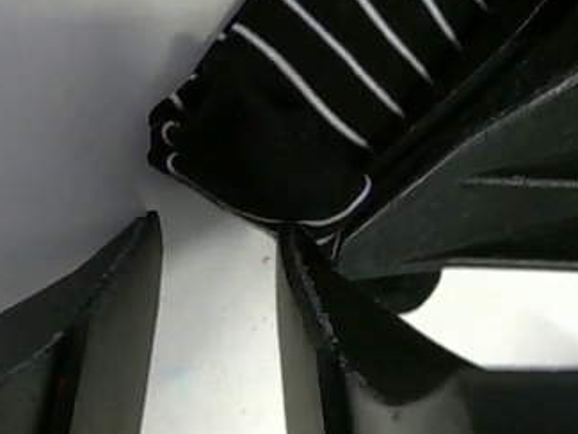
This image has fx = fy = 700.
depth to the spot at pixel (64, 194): 13 cm.
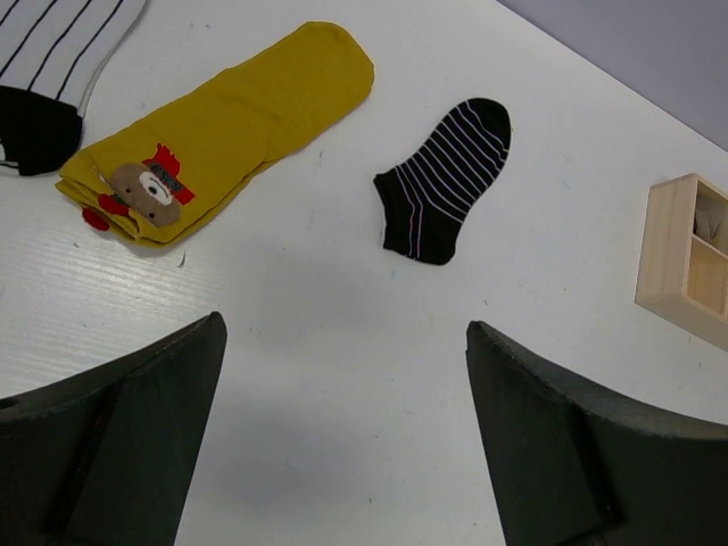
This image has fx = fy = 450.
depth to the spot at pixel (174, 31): 35 cm.
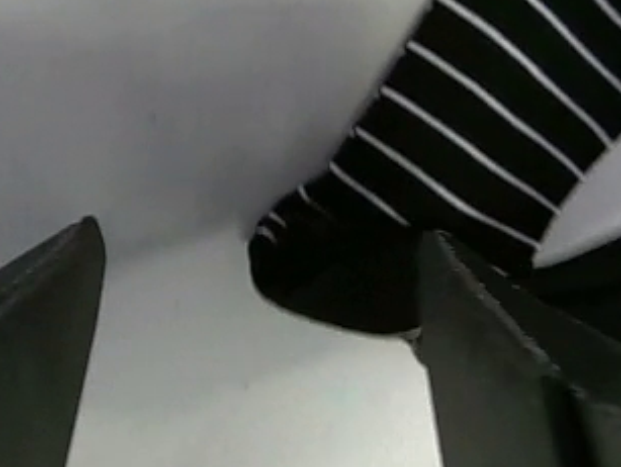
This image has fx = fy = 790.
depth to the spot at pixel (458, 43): 17 cm.
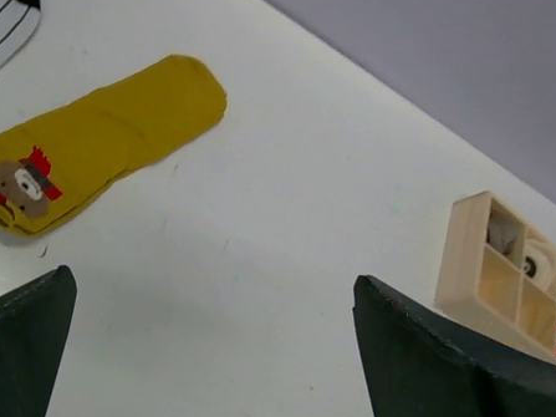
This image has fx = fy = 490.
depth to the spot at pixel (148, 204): 44 cm.
